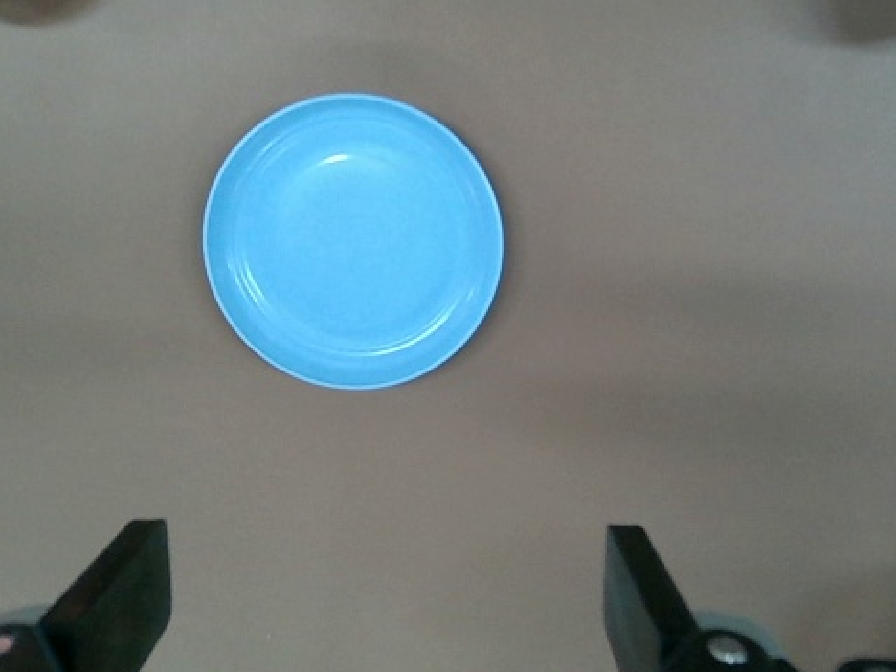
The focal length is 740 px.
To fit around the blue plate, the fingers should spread 200 millimeters.
